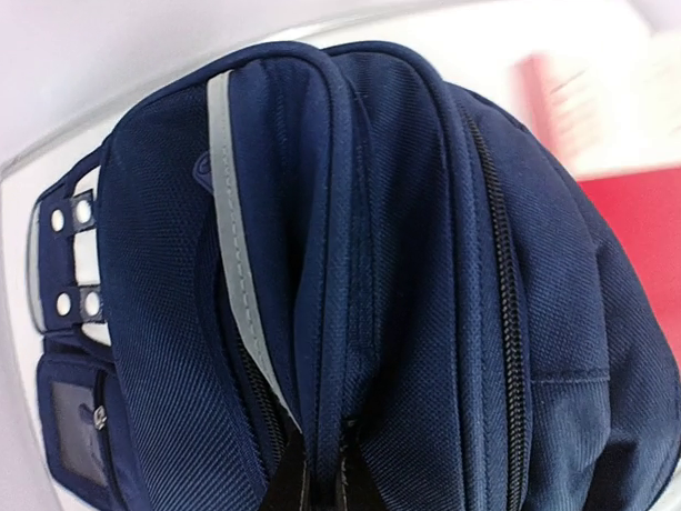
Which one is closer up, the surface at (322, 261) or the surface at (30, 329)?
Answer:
The surface at (322, 261).
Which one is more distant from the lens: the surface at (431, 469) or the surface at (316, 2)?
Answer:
The surface at (316, 2).
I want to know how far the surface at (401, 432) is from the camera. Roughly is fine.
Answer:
About 8 cm.
